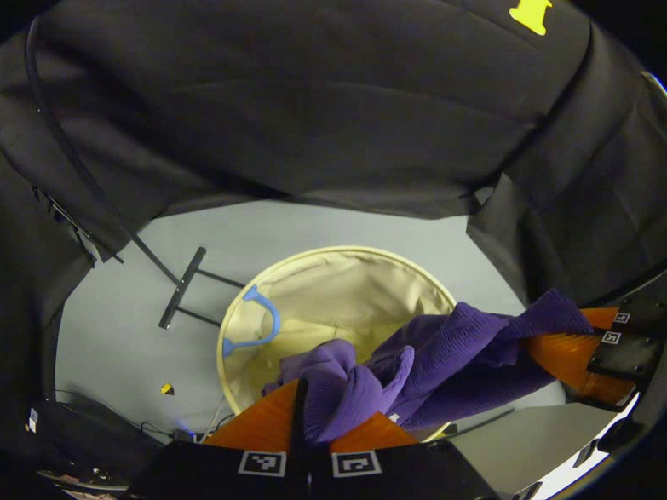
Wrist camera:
Q1. Farther one, point (459,205) or the grey floor at (132,343)? Return JSON.
A1. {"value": "point (459,205)"}

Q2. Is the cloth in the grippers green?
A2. No, it is purple.

Q3. Give the depth of point (233,103) relative to the camera. Measure in inches. Return JSON.
A3. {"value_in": 20}

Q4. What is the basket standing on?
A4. A plain grey floor.

Q5. Along the camera's depth axis, how much farther is point (152,393) than point (165,101), in inches? Return JSON.
A5. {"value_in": 3}

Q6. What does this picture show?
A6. Orange-fingered grippers hold a purple cloth over a round cream basket with a blue handle, with black fabric hanging around the area.

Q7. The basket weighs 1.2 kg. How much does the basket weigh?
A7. The basket weighs 1.2 kg.

